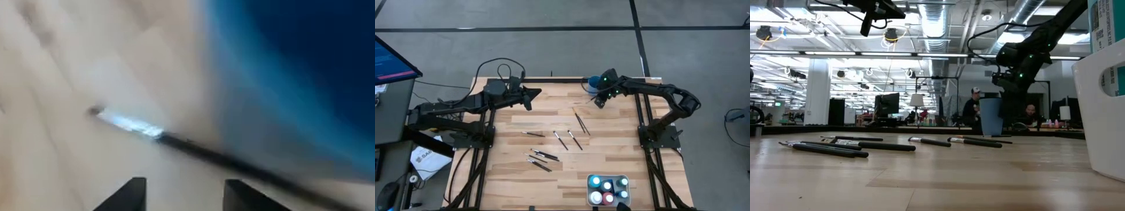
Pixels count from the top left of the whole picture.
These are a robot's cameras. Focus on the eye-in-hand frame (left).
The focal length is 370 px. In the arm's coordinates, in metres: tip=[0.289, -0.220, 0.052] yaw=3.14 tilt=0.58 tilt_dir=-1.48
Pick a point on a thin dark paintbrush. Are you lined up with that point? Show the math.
Thin dark paintbrush: pixel (231, 164)
Going straight down, the gripper lands at: (181, 199)
Offset right in the picture ≈ 0.023 m
Offset up in the picture ≈ 0.016 m
Picture right, in the arm's axes = (cos(yaw), sin(yaw)) = (cos(3.14), sin(3.14)) = (-1.000, 0.002)
Picture up, in the arm's axes = (-sin(yaw), cos(yaw)) = (-0.002, -1.000)
Move = offset right × picture right + offset up × picture up = 0.023 × (-1.000, 0.002) + 0.016 × (-0.002, -1.000) = (-0.023, -0.016) m
New position = tip + move = (0.289, -0.220) + (-0.023, -0.016) = (0.266, -0.236) m
Distance to move = √((-0.023)² + (-0.016)²) = 0.028 m
Lined up (within 0.02 m)? 0.028 ≥ 0.02, so no
